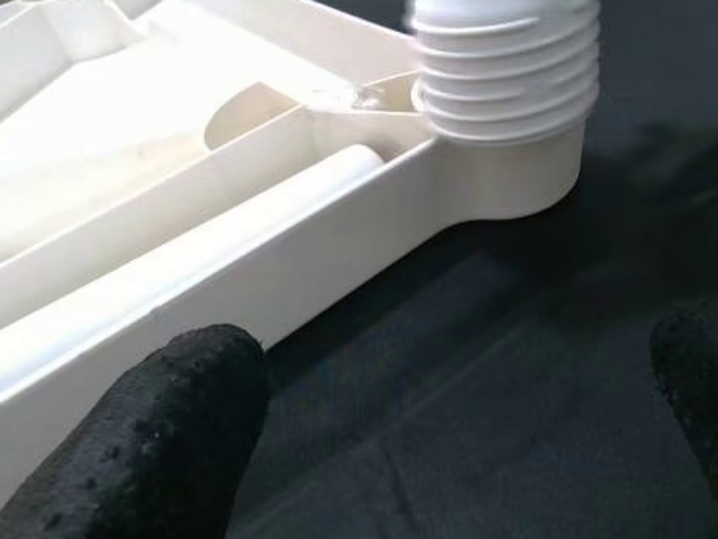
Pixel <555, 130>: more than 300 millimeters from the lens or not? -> No
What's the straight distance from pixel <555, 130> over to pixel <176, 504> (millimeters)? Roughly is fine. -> 155 millimeters
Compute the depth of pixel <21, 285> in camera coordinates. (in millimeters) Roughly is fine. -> 211 millimeters
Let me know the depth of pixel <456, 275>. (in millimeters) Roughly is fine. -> 219 millimeters
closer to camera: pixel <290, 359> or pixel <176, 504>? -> Pixel <176, 504>
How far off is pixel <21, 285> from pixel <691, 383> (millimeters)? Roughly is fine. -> 196 millimeters
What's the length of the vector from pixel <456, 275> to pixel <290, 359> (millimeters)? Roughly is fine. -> 62 millimeters
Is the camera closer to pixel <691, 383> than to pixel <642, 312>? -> Yes
